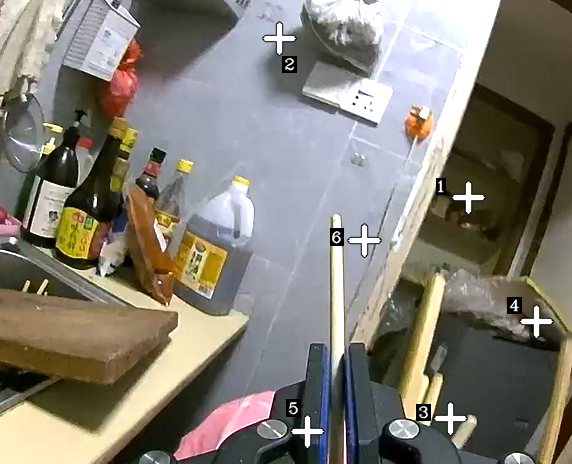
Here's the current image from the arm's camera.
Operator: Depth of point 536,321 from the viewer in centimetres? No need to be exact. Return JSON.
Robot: {"estimate_cm": 108}
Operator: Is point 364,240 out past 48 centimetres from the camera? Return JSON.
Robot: {"estimate": true}
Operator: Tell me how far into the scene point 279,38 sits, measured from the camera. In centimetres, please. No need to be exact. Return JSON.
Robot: {"estimate_cm": 76}
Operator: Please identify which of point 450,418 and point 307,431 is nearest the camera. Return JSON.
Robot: {"estimate": "point 307,431"}
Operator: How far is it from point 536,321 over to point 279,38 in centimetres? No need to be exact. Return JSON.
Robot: {"estimate_cm": 120}
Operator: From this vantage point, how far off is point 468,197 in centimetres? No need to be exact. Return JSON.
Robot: {"estimate_cm": 194}
